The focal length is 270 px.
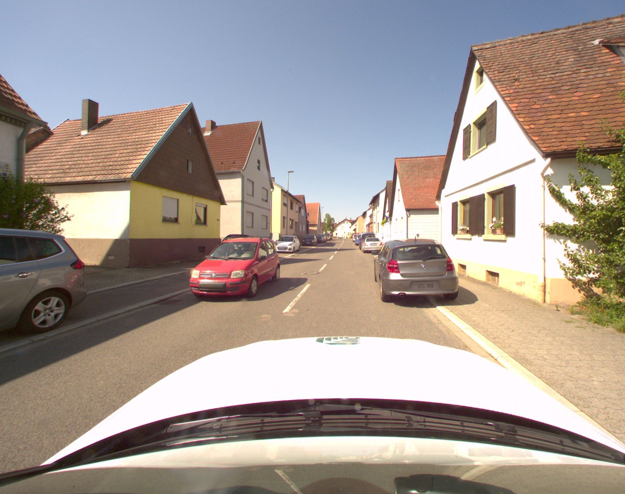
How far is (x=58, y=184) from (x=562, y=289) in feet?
59.2

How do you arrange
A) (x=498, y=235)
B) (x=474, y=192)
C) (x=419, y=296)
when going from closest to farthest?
(x=419, y=296) < (x=498, y=235) < (x=474, y=192)

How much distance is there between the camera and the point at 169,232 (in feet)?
45.3

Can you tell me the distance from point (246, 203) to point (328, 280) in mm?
15532

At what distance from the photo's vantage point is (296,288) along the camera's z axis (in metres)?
8.20

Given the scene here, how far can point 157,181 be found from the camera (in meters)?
12.8

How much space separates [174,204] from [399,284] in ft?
41.6

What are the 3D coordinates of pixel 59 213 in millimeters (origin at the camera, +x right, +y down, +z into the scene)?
(-6780, -902, 7849)

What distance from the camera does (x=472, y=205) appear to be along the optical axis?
28.5 ft

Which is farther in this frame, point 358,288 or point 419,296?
point 358,288

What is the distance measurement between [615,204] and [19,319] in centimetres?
955

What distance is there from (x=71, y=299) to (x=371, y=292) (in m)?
6.20

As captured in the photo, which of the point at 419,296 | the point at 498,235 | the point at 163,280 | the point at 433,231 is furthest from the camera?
the point at 433,231

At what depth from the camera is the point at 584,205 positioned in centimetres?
477

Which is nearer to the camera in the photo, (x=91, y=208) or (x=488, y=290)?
(x=488, y=290)

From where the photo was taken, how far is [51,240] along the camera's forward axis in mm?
4835

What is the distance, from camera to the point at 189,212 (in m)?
15.3

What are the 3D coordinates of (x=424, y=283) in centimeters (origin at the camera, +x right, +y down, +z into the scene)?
(238, 76, 550)

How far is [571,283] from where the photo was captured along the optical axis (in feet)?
16.9

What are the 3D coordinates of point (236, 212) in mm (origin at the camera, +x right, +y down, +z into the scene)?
(-6011, -2728, 22114)

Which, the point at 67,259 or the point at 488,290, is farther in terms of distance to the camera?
the point at 488,290

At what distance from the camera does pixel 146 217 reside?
40.4 feet

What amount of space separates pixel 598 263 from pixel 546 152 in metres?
2.37
